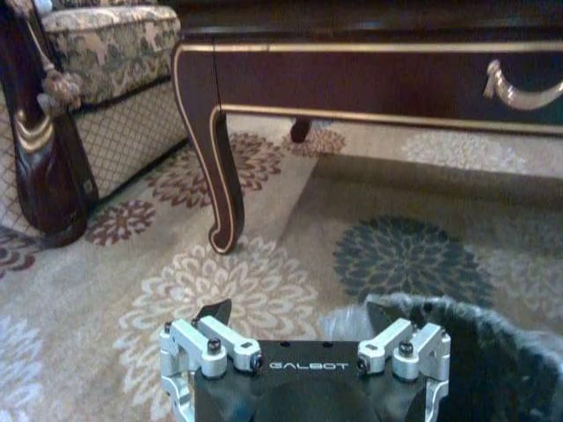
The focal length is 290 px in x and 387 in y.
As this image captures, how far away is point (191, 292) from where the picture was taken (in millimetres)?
730

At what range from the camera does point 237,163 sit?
1.227 metres

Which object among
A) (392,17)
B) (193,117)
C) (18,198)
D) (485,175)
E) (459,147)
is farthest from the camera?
(459,147)

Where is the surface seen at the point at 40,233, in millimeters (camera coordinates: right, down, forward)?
(-722, 48, 846)

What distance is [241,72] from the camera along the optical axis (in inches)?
23.98

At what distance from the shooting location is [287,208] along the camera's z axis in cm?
96.2

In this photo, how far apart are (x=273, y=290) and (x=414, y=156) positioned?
0.775 meters

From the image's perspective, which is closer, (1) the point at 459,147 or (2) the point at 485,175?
(2) the point at 485,175

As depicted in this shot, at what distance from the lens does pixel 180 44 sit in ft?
2.089

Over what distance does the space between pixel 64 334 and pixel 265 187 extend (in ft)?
2.188

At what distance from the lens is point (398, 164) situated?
3.677 feet

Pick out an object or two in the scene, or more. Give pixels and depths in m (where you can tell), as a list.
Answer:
- bin [478, 352]
- curved table leg [215, 158]: 0.722 m

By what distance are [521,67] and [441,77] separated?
111mm

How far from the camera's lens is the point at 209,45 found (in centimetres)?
60.9

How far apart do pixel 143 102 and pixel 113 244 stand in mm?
438

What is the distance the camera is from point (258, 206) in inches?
38.85

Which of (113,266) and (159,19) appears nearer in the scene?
(113,266)

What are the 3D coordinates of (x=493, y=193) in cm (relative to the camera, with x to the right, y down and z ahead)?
(69.4, -4.5, 93.3)
